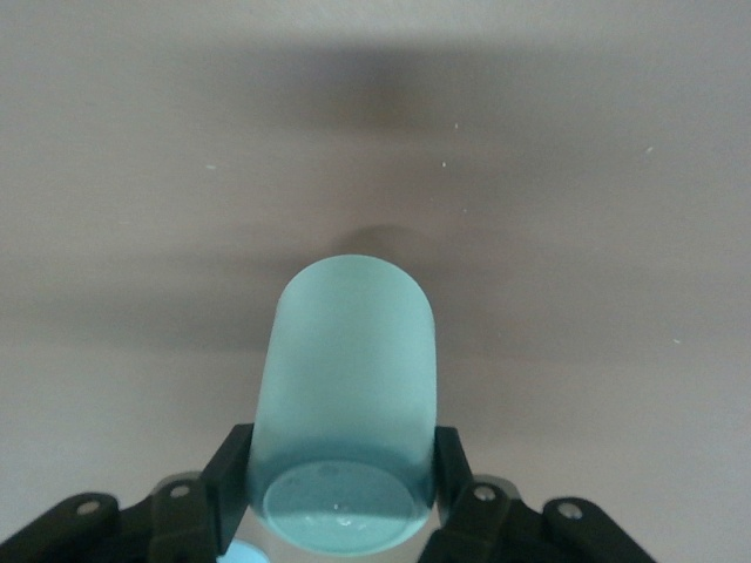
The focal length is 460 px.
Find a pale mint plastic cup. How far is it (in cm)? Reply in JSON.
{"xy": [340, 468], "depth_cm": 11.7}
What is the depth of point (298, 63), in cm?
19.0
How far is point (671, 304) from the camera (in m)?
0.243
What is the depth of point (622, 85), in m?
0.190
